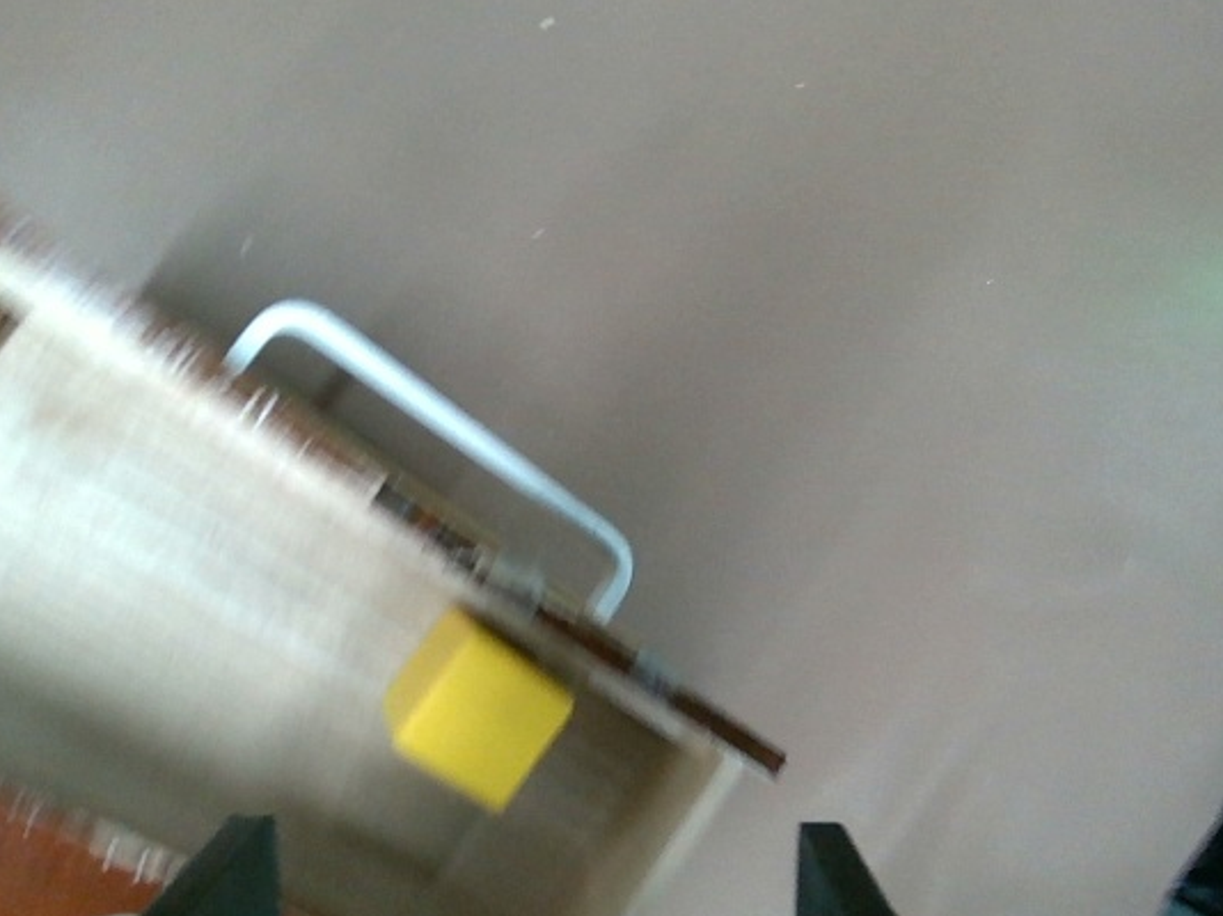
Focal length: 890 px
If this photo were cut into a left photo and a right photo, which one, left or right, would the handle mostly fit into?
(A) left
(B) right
A
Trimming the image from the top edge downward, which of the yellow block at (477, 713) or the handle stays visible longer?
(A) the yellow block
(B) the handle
A
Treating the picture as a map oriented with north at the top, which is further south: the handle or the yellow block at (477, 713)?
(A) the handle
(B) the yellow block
B
